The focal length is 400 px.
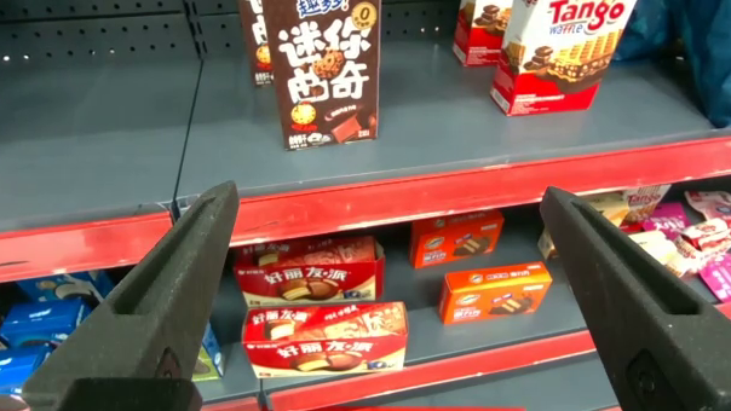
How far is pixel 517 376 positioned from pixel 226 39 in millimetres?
795

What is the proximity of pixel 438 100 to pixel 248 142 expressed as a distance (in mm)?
214

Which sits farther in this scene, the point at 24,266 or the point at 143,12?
the point at 143,12

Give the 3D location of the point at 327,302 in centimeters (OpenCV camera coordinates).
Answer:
(-7.0, 18.1, 72.2)

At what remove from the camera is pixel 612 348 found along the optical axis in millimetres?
89

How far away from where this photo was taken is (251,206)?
336mm

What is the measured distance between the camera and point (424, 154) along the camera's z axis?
373 millimetres

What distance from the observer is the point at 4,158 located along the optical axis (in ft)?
1.204

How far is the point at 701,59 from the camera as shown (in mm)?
412

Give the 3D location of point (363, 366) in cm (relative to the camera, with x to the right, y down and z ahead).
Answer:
(-0.2, 25.9, 62.3)

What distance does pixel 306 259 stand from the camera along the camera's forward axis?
2.197 ft

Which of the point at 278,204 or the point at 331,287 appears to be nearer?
the point at 278,204

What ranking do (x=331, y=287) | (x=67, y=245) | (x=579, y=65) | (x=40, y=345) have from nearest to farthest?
(x=67, y=245), (x=579, y=65), (x=40, y=345), (x=331, y=287)

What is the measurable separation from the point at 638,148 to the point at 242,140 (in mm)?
398

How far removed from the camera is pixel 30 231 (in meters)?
0.314

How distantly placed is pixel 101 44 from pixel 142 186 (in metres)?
0.283

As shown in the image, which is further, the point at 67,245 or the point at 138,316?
the point at 67,245

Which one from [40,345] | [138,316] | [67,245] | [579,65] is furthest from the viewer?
[40,345]

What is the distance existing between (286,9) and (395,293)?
21.98 inches

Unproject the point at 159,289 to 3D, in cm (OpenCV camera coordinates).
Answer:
(-4.4, 1.8, 8.3)

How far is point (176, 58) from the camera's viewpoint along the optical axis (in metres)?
0.518

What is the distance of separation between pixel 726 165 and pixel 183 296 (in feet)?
1.802

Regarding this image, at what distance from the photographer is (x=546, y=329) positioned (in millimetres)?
686
